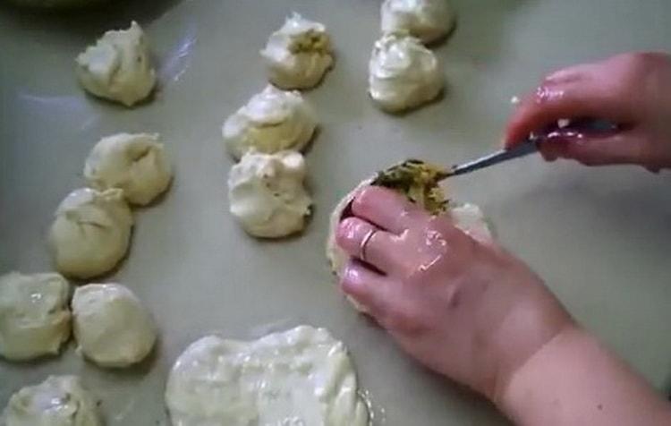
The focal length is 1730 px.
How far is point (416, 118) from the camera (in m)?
1.167
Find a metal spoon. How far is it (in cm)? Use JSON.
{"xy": [534, 143], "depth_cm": 107.5}
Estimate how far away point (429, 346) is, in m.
1.011
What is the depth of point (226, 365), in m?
1.057
